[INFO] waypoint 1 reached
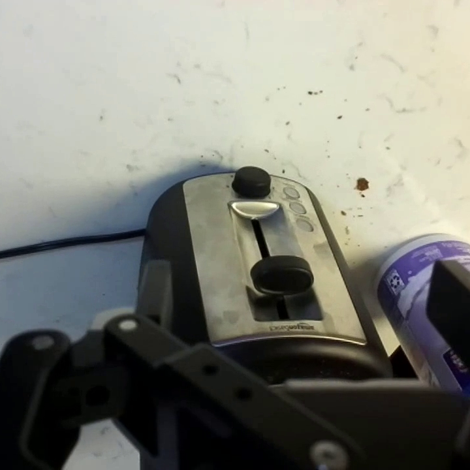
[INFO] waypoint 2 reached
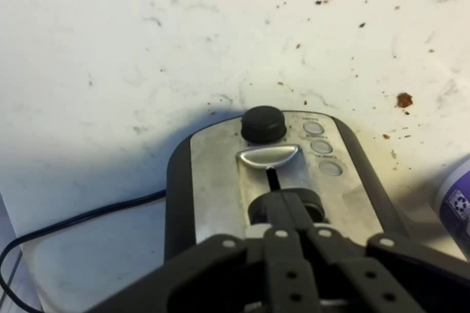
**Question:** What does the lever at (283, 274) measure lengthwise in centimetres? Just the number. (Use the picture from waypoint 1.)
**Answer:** 3.6

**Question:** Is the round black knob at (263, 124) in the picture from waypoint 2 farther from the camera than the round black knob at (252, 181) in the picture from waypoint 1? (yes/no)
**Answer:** No.

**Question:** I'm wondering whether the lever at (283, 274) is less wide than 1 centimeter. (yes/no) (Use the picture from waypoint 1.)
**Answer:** No.

